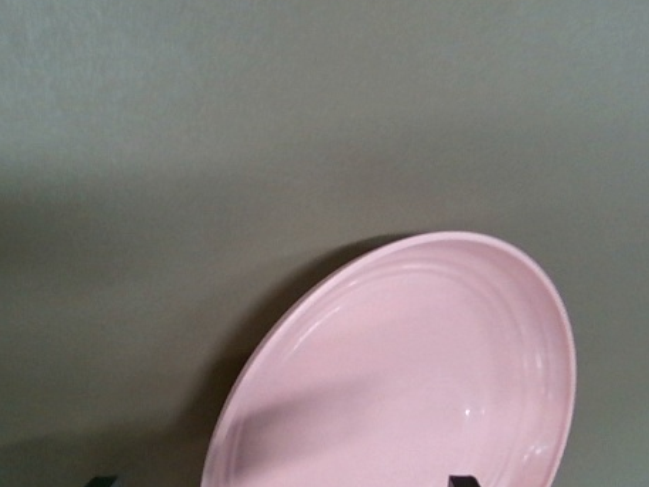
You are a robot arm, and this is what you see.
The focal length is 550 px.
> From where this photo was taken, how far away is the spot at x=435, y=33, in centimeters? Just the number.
23.0
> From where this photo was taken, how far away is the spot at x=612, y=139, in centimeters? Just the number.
30.2
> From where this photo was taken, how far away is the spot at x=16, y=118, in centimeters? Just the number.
15.9
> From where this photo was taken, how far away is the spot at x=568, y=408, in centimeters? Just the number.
27.9
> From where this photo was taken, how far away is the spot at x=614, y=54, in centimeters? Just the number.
29.1
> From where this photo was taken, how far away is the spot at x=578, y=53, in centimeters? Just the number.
27.7
